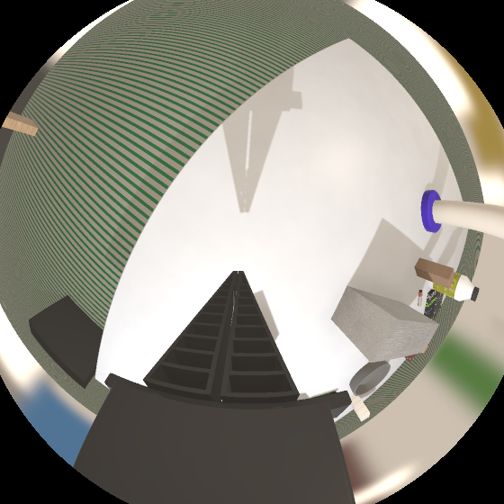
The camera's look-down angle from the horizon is 77 degrees.
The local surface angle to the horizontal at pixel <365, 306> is 90 degrees.
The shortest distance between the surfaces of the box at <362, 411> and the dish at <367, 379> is 4 cm.
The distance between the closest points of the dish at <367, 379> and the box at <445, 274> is 21 cm.
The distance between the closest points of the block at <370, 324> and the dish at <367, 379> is 9 cm.
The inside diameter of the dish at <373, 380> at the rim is 10 cm.
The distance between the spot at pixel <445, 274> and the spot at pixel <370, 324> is 21 cm.
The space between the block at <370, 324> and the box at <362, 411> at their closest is 24 cm.
